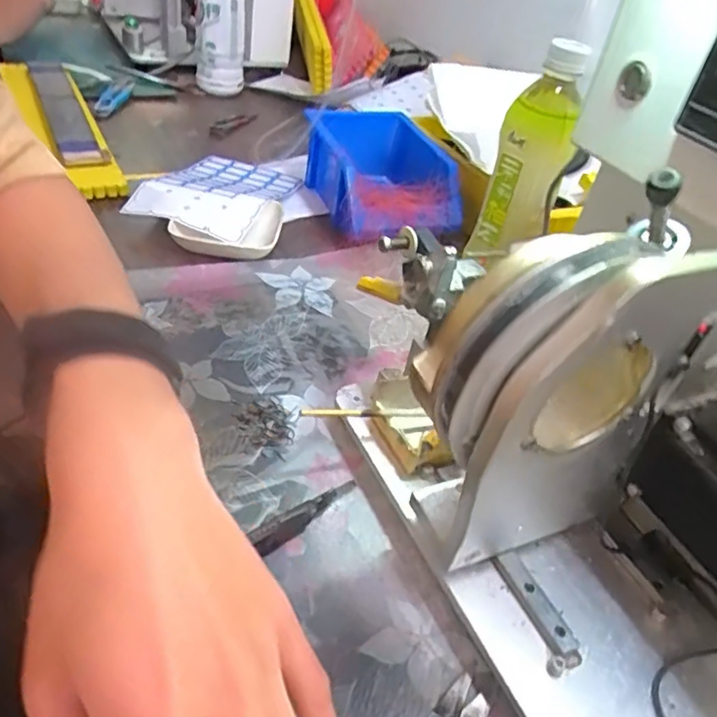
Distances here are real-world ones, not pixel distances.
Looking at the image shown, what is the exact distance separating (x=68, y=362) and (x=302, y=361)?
248 mm

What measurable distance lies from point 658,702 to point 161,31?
100.0cm

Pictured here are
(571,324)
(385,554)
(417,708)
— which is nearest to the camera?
(571,324)

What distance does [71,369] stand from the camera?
24.5 cm

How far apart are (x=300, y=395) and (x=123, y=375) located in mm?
208

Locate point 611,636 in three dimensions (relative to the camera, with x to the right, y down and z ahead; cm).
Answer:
(13.1, 14.4, 31.8)

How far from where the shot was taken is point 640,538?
37.0cm

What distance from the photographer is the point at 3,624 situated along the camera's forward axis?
0.39m

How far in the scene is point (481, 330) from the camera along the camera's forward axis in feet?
0.79

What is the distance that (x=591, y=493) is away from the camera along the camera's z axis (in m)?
0.35

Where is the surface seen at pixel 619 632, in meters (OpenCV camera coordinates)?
(0.136, 0.143, 0.321)

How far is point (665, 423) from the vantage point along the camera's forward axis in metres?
0.31

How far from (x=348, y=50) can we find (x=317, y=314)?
0.79 metres

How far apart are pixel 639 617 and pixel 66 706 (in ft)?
0.93

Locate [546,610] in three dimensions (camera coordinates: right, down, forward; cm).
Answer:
(9.8, 13.1, 31.9)

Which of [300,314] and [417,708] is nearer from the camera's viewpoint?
[417,708]

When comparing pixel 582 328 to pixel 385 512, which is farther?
pixel 385 512

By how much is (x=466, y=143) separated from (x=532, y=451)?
0.47 metres

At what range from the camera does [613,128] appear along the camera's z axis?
0.35 meters

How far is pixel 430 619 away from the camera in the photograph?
13.11 inches

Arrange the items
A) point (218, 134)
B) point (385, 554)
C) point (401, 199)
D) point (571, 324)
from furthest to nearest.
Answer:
point (218, 134) → point (401, 199) → point (385, 554) → point (571, 324)

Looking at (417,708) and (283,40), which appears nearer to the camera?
(417,708)

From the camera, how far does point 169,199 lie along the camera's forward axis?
1.968ft
